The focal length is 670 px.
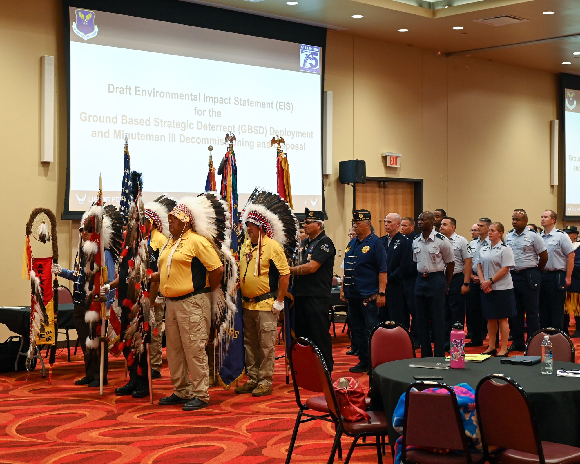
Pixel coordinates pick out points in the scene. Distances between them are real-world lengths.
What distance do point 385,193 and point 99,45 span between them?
5520mm

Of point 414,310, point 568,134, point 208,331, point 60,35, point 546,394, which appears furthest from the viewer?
point 568,134

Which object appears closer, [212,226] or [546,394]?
[546,394]

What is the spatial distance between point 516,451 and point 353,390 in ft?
3.12

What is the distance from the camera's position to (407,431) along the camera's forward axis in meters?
3.03

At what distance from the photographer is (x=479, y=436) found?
118 inches

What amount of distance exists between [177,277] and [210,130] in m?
4.63

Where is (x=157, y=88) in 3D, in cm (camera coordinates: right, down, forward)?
(-180, -195, 912)

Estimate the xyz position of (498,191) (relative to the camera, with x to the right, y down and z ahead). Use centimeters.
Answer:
(419, -82, 1349)

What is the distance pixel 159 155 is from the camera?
907 cm

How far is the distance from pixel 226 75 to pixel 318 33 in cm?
188

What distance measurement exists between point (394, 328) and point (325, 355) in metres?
1.82

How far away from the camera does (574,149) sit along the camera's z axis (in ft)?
48.5

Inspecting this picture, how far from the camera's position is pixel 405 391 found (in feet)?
10.8

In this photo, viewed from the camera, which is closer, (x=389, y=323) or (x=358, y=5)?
(x=389, y=323)

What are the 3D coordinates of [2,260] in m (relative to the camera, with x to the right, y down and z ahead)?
(-3.43, 0.34, 8.05)

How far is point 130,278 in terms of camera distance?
5.76 metres

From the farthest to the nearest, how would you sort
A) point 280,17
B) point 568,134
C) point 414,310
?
point 568,134 → point 280,17 → point 414,310

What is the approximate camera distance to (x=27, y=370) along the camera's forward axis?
673 cm

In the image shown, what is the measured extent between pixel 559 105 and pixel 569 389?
1265 centimetres

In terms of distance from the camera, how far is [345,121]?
1112 centimetres

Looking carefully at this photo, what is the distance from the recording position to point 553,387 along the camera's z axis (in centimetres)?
326

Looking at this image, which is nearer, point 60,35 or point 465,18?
point 60,35
